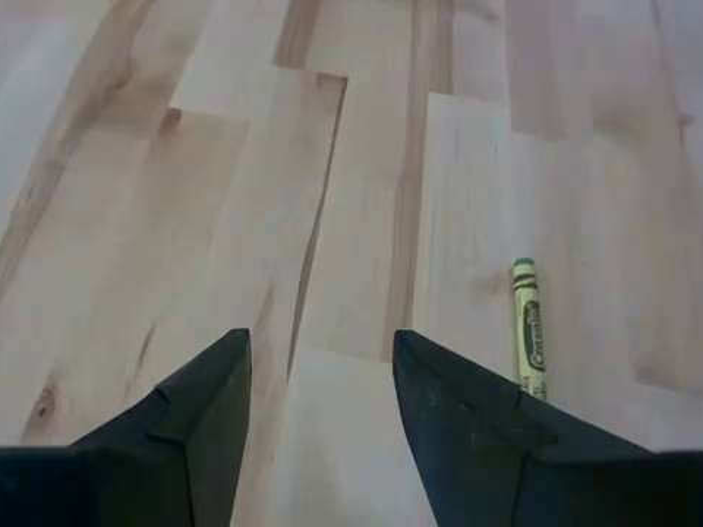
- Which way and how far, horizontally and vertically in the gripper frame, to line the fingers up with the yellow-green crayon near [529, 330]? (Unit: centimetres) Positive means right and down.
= (8.6, 3.0)
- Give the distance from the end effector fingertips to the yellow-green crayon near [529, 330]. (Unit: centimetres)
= 11.4
